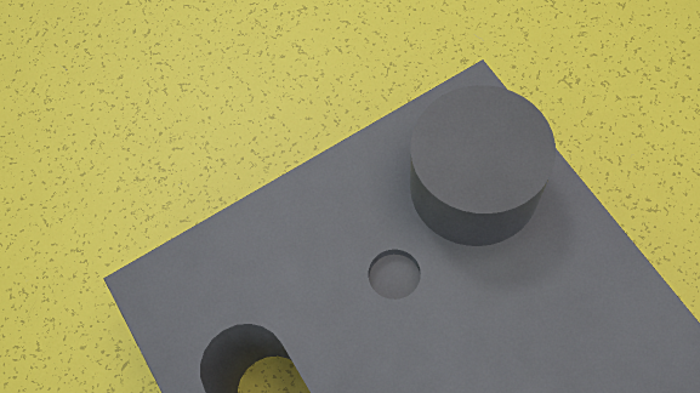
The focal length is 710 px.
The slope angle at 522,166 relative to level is 0°.
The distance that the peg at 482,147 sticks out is 1.1 inches.
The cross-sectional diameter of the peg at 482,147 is 1.8 inches.
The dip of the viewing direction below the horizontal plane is 66°.
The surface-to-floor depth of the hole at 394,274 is 0.2 inches.
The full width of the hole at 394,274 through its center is 0.7 inches.
